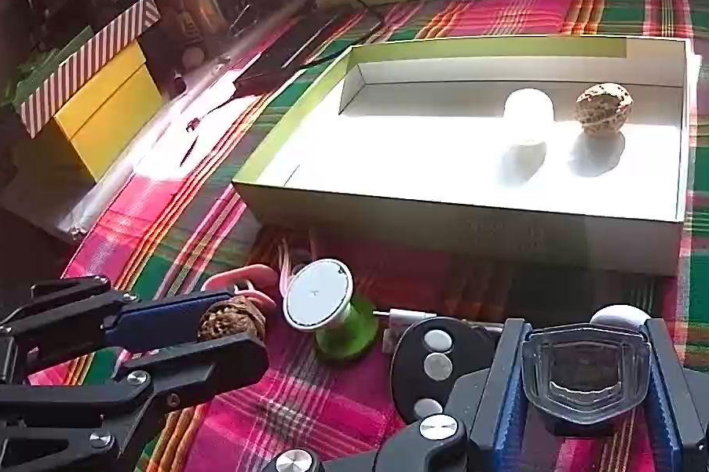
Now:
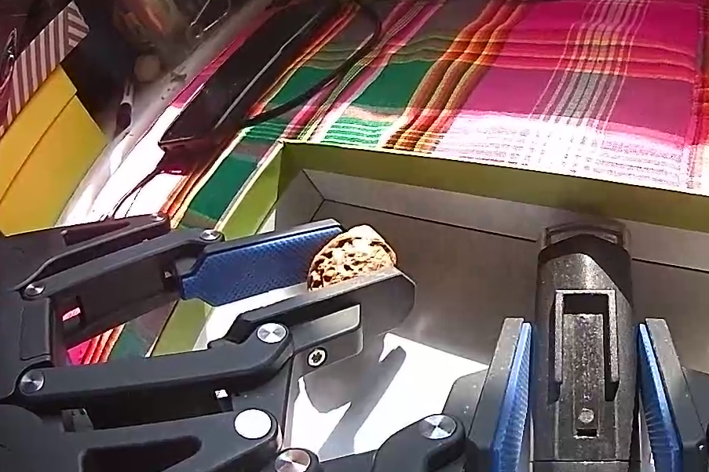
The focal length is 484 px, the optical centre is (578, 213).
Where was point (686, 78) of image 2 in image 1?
[555, 23]
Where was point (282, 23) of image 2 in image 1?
[313, 20]
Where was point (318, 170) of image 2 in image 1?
[368, 62]
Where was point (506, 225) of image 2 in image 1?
[461, 72]
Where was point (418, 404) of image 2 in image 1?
[418, 135]
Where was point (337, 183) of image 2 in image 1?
[377, 68]
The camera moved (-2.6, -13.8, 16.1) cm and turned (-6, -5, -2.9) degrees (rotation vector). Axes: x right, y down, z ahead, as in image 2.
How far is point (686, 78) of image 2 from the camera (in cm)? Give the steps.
In image 1: (555, 23)
Lens distortion: too large to triangulate
Depth ~ 20.3 cm
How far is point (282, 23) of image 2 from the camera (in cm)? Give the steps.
In image 1: (313, 20)
Lens distortion: too large to triangulate
Depth ~ 29.5 cm
